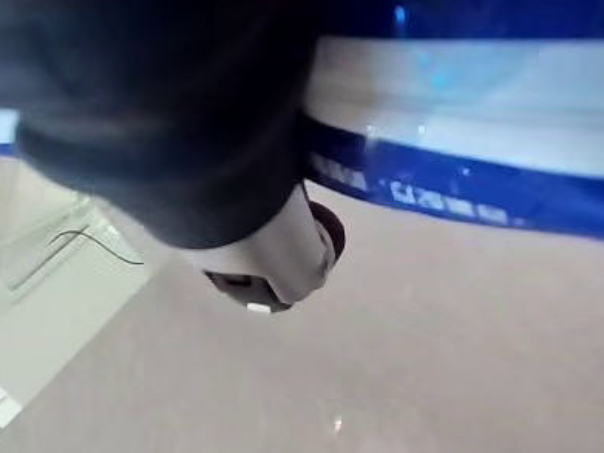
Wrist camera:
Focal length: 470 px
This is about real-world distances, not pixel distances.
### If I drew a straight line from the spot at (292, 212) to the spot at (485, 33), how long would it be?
Roughly 0.042 m

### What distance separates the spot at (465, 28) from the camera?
Roughly 0.050 m

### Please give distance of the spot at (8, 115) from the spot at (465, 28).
Roughly 0.070 m

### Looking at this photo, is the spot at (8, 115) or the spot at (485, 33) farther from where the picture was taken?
The spot at (8, 115)

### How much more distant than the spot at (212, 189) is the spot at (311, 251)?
Roughly 0.037 m

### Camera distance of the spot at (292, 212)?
Roughly 0.080 m

